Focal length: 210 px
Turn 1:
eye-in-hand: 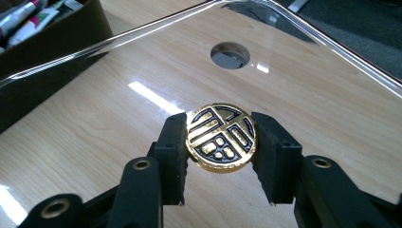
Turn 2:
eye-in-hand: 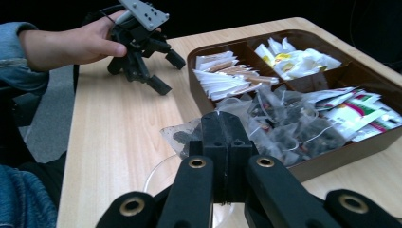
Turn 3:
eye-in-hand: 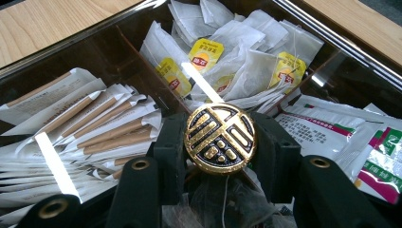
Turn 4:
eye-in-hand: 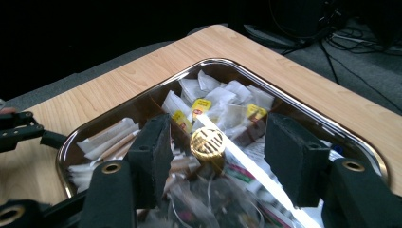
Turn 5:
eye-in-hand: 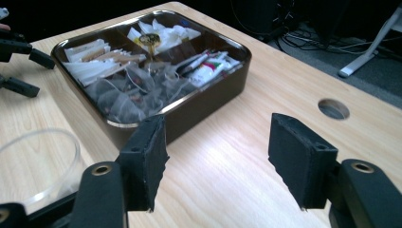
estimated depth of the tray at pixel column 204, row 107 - 11.8 inches
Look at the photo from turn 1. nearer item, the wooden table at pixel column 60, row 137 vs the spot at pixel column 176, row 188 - The spot at pixel column 176, row 188
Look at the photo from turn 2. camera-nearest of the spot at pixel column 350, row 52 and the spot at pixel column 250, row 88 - The spot at pixel column 250, row 88
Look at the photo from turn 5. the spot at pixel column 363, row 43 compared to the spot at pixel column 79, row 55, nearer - The spot at pixel column 79, row 55
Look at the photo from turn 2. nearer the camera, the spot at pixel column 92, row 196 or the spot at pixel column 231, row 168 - The spot at pixel column 231, row 168
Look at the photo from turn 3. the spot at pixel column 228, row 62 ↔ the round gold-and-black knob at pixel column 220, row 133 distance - 2.8 inches
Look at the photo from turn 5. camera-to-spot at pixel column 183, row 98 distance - 10.3 inches
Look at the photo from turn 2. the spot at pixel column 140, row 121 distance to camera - 13.1 inches
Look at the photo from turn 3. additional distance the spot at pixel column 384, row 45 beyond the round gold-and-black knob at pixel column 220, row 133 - 5.4 inches
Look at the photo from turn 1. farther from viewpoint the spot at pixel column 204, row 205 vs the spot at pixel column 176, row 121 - The spot at pixel column 204, row 205
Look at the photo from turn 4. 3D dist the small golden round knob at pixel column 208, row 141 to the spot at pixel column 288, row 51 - 60.4 inches
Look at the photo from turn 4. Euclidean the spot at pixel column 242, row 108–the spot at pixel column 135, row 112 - 5.5 inches
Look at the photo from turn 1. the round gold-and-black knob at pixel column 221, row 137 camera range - 3.6 inches
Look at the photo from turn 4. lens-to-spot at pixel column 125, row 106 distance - 10.2 inches
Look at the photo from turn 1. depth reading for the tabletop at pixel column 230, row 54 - 10.3 inches
